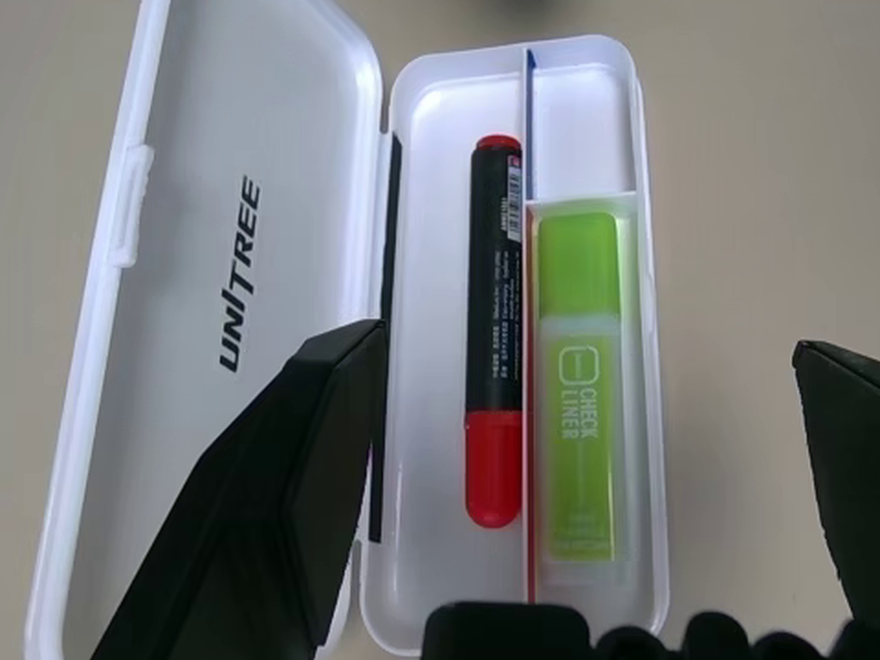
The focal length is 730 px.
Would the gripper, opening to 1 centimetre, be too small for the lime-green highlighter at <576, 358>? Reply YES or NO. YES.
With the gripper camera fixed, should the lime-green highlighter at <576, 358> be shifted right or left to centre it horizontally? Left.
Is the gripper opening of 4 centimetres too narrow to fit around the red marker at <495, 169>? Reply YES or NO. NO.
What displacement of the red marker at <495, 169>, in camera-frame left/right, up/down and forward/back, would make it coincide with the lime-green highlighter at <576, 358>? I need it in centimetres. 2.5 centimetres to the right; 6.0 centimetres down; 2.1 centimetres back.
